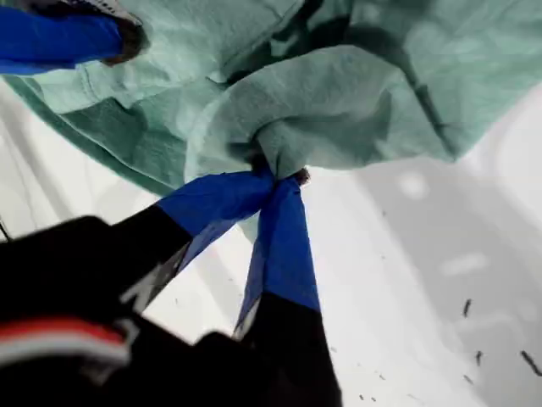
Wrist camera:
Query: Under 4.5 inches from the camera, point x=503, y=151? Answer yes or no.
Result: No
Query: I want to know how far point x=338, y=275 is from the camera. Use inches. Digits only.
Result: 10.3
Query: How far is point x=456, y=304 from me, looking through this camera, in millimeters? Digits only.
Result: 229
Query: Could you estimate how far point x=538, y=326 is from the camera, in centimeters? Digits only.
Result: 21.1
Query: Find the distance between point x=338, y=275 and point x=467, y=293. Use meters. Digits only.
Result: 0.073
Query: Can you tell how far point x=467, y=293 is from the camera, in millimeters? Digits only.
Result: 223
